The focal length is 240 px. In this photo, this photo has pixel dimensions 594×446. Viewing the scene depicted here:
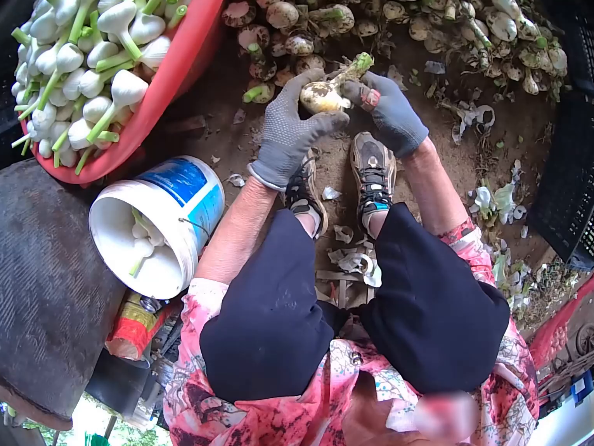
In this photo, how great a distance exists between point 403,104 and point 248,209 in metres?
0.232

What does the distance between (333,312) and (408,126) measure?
38.6cm

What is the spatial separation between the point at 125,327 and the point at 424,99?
931 millimetres

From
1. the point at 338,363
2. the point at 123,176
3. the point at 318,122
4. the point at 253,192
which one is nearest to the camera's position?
the point at 338,363

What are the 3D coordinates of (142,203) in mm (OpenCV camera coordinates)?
(-257, -35, 338)

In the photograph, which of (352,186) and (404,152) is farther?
(352,186)

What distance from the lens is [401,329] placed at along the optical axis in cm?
17.3

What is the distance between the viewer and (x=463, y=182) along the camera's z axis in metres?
0.480

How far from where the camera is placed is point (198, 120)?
471 millimetres

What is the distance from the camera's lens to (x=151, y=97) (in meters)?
0.222

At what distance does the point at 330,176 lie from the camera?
536mm

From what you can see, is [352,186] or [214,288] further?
[352,186]

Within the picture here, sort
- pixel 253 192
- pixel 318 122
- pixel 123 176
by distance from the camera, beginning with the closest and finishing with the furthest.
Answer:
pixel 318 122 → pixel 253 192 → pixel 123 176

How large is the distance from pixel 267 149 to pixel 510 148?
59.8cm

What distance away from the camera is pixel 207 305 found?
0.853ft

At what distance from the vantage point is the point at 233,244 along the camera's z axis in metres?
0.310

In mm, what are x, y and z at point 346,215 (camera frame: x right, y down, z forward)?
(120, -19, 571)

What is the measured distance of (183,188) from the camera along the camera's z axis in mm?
437

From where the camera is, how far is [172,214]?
367 millimetres

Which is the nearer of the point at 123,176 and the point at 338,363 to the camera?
the point at 338,363

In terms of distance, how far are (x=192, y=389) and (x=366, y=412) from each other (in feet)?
0.527

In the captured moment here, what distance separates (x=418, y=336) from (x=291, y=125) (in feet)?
0.787

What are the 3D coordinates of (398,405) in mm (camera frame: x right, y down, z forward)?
(78, 136, 129)
